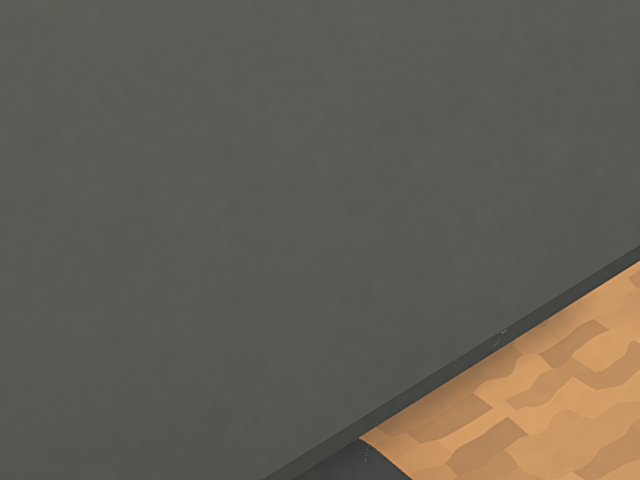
Operator: Calculate the distance from pixel (57, 61) to pixel (194, 86). Give it in centimeters. A rough figure will do. Number only.
Robot: 5
Operator: Report the point-to-point distance between pixel (340, 406) and pixel (105, 334). Give it in centimeters. A rough figure will do. Number only.
Robot: 13
Operator: Say the depth of pixel (339, 456). Give it in centimeters. A rough figure will do. Number only.
Robot: 74
Operator: How far is pixel (322, 362) away from pixel (258, 325)? Give it in centimeters. A rough figure will do. Number only.
Robot: 5
Operator: How far off is pixel (340, 406) from whoever took this picture? Give it in centimeters. A rough figure will do. Number only.
Robot: 58
Operator: Where along the depth axis is pixel (57, 61), counting from the camera? Give it in centimeters. A rough figure will do. Number only.
Robot: 41
